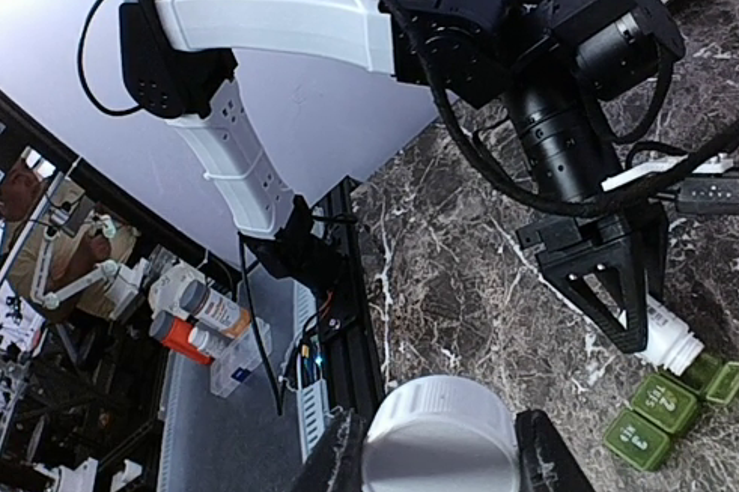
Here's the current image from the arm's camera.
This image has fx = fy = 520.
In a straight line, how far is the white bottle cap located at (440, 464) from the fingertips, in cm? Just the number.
1.5
